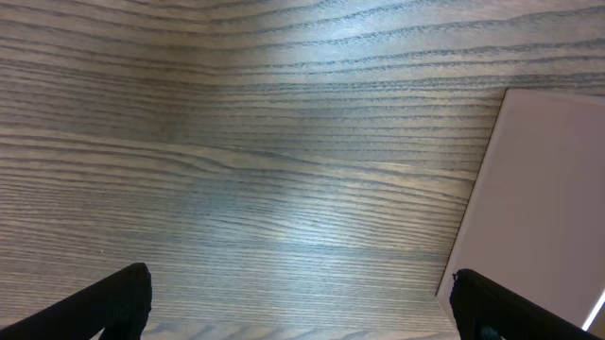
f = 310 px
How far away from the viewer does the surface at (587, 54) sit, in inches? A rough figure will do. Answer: 8 in
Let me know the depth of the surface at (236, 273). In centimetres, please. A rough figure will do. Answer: 24 cm
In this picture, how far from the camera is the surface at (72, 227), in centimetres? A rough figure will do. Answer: 22 cm
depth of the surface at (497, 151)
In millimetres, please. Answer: 207 mm
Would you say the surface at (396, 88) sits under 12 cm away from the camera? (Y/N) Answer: N
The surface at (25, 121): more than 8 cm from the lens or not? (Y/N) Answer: Y
